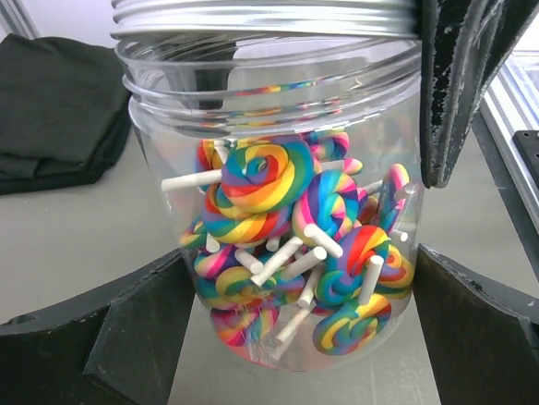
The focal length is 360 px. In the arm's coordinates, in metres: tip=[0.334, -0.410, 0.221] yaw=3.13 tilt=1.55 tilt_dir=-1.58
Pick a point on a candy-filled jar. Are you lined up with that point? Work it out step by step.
Candy-filled jar: at (280, 141)
Where the gripper would land if lowered vertically: (305, 377)
Gap right in the picture ≈ -0.004 m
Gap up in the picture ≈ -0.014 m, ignoring height (the point only appears above the landing spot because of the viewpoint)
Picture right, in the arm's axes = (cos(yaw), sin(yaw)) = (cos(3.13), sin(3.13)) = (-1.000, 0.012)
Picture up, in the arm's axes = (-sin(yaw), cos(yaw)) = (-0.012, -1.000)
Move = gap right × picture right + gap up × picture up = -0.004 × (-1.000, 0.012) + (-0.014) × (-0.012, -1.000) = (0.004, 0.014) m
Target = tip + move = (0.334, -0.410) + (0.004, 0.014) = (0.338, -0.396) m
Distance to move = √(0.004² + 0.014²) = 0.015 m
Lined up (within 0.02 m)? 0.015 < 0.02, so yes
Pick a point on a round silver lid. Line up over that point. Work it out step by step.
Round silver lid: at (325, 9)
Where the gripper would land if lowered vertically: (305, 377)
Gap right in the picture ≈ 0.005 m
Gap up in the picture ≈ -0.012 m, ignoring height (the point only appears above the landing spot because of the viewpoint)
Picture right, in the arm's axes = (cos(yaw), sin(yaw)) = (cos(3.13), sin(3.13)) = (-1.000, 0.012)
Picture up, in the arm's axes = (-sin(yaw), cos(yaw)) = (-0.012, -1.000)
Move = gap right × picture right + gap up × picture up = 0.005 × (-1.000, 0.012) + (-0.012) × (-0.012, -1.000) = (-0.005, 0.012) m
Target = tip + move = (0.334, -0.410) + (-0.005, 0.012) = (0.329, -0.398) m
Distance to move = √((-0.005)² + 0.012²) = 0.013 m
Lined up to begin with (within 0.02 m)? 0.013 < 0.02, so yes
